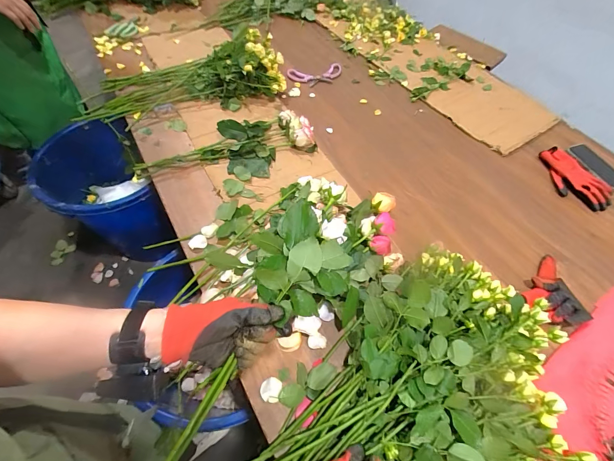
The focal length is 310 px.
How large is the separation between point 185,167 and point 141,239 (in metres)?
0.576

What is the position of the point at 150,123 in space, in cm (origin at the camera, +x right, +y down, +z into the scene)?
(-48.7, -33.8, 98.5)

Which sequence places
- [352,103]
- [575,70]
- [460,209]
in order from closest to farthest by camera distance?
[460,209] < [352,103] < [575,70]

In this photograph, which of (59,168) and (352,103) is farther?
(59,168)

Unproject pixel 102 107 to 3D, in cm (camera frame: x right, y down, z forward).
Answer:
(-66.7, -40.2, 103.6)

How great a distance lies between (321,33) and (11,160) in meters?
1.902

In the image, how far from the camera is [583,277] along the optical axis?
65.9 centimetres

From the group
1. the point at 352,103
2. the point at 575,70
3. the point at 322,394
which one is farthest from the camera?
the point at 575,70

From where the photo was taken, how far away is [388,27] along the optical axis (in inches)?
47.86

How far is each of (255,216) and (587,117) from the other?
212.4cm

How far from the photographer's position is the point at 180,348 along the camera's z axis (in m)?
0.368

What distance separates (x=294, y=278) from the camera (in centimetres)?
43.9

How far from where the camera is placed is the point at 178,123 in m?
0.975

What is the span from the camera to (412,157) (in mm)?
854

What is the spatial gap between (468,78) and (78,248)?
1.901 m

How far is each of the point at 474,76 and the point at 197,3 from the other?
51.48 inches

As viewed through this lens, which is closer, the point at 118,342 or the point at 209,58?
the point at 118,342

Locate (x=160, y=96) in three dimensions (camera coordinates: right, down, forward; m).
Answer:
(-0.488, -0.451, 1.052)

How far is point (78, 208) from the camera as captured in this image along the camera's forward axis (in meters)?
1.094

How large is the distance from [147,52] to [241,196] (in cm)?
86.2

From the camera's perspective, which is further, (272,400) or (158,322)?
(272,400)

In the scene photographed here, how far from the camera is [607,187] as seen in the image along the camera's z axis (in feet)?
2.519

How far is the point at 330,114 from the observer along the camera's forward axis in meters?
1.008
